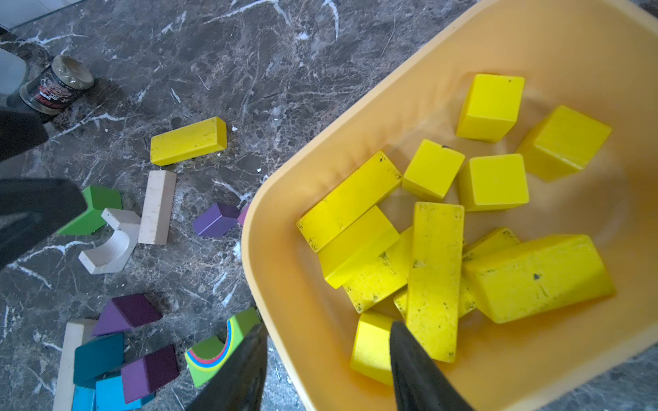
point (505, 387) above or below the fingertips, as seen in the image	Below
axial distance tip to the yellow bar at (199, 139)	18 cm
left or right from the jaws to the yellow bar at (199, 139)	Left
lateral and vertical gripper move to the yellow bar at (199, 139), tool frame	Left by 14 cm; up by 4 cm
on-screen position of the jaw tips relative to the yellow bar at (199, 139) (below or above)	Below
